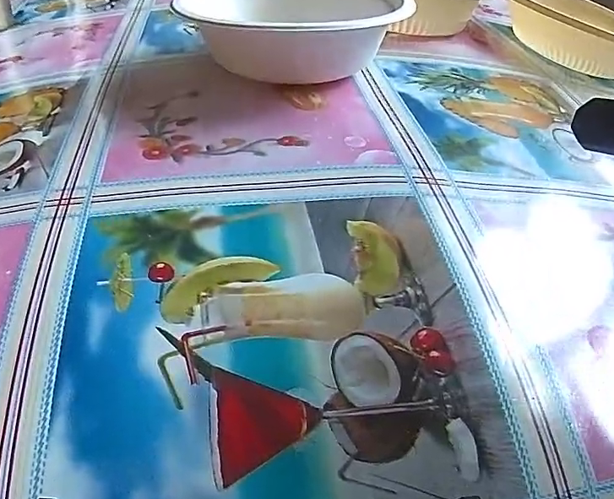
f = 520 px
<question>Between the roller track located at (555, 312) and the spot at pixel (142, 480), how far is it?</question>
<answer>I can't spot any roller track.</answer>
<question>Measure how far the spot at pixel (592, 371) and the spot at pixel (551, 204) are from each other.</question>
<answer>The vector from the spot at pixel (592, 371) to the spot at pixel (551, 204) has a length of 0.090m.</answer>
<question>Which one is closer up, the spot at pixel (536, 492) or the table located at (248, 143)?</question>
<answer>Out of the spot at pixel (536, 492) and the table located at (248, 143), closest to the camera is the spot at pixel (536, 492).</answer>
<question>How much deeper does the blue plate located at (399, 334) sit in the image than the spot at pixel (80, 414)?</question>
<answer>No blue plate in view, so I can't say.</answer>
